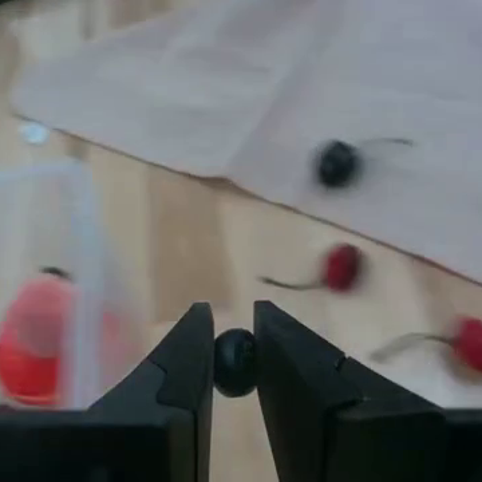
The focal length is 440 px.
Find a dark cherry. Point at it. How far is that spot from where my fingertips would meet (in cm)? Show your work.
Where the fingertips would meet: at (233, 318), depth ~ 10.9 cm
Dark cherry: at (232, 360), depth ~ 9.5 cm
Forward = object depth - fingertip depth = 9.5 - 10.9 = -1.4 cm
Right of the fingertips ~ -0.2 cm
Down from the fingertips ~ 0.7 cm
Straight-line distance = sqrt(forward**2 + right**2 + down**2) = sqrt((-1.4)**2 + (-0.2)**2 + 0.7**2) = 1.6 cm
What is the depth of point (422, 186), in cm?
23.7
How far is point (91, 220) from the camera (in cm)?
18.1
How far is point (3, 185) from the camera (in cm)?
20.5
